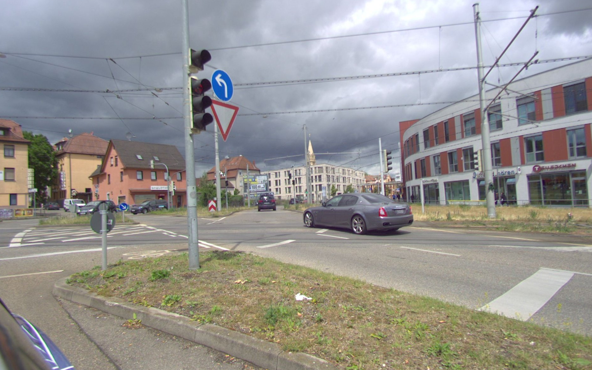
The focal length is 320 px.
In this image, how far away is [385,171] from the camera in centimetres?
1622

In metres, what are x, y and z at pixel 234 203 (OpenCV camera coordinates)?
(-12.16, 3.48, 62.02)

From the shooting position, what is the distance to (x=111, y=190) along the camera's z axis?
1912 inches

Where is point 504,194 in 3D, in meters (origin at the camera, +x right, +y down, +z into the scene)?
(21.45, 0.95, 32.78)

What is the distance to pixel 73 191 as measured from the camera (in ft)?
201

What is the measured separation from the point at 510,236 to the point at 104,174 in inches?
2164

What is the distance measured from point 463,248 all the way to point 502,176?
31461 millimetres

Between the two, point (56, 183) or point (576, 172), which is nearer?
point (576, 172)

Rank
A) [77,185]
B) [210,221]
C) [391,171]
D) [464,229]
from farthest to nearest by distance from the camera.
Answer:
[77,185] → [210,221] → [391,171] → [464,229]

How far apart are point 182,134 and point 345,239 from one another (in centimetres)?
689

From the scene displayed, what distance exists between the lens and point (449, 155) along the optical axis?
4127cm

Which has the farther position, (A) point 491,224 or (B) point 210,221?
(B) point 210,221

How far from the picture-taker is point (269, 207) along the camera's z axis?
29.2 meters

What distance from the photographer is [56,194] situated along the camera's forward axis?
6337 cm

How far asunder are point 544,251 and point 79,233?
665 inches

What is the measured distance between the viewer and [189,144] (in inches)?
200

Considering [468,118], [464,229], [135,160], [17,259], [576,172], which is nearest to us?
[17,259]

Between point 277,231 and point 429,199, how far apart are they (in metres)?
38.8

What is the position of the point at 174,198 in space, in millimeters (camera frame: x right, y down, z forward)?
(-19697, 2128, 50599)

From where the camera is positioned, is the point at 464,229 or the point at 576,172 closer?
the point at 464,229

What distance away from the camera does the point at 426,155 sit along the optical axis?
45947 millimetres

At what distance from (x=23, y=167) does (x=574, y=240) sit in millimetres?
47808

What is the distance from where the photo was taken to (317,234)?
464 inches
